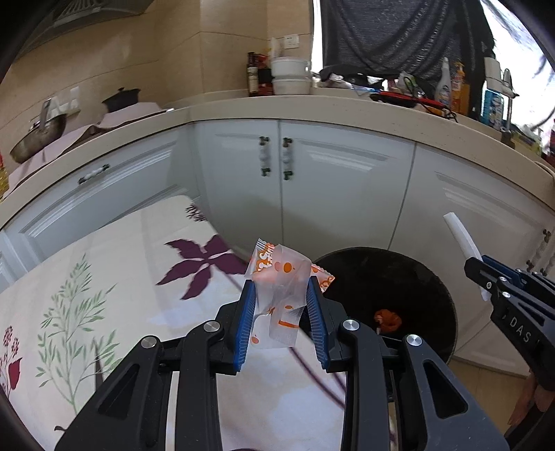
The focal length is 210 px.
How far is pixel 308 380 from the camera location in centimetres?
14.1

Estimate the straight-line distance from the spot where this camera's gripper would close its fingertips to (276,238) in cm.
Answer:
62.9

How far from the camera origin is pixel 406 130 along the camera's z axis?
318mm

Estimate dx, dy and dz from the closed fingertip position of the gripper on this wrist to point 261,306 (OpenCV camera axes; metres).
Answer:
(-0.012, 0.010, -0.007)

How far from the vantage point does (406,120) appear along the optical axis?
1.002ft

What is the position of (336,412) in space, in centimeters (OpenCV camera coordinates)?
(4.3, 13.8, 11.6)

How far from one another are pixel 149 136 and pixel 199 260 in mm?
587

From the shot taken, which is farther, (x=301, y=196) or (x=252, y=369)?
(x=301, y=196)

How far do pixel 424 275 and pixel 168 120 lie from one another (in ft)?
2.764

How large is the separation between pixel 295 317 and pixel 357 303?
0.306 m

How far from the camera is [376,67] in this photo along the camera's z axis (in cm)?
66.6

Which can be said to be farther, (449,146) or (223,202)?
(223,202)

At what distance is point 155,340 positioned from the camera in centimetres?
6.2

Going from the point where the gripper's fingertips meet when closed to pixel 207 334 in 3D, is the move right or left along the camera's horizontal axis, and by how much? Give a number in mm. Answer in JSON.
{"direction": "left", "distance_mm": 28}

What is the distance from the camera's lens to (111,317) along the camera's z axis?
17.7 cm

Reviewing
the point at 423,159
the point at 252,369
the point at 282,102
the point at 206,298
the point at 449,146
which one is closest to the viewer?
the point at 252,369

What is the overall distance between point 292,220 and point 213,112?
1.458 feet

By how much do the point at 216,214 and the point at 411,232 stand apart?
2.544 feet

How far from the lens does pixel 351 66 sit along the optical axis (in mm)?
704

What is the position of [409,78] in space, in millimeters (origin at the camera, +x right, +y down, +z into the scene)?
(528, -636, 577)

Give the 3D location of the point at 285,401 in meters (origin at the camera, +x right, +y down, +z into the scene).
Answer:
(0.004, 0.130, 0.127)

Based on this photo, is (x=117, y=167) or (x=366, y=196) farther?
(x=117, y=167)

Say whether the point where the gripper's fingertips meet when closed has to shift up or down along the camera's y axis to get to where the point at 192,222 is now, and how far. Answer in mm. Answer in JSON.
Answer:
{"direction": "up", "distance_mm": 53}

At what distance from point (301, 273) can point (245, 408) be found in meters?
0.117

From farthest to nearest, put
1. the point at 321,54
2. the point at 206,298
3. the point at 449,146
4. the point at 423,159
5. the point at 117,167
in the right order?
the point at 321,54
the point at 117,167
the point at 423,159
the point at 449,146
the point at 206,298

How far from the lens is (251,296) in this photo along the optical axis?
105 mm

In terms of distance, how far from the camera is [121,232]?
1.033 ft
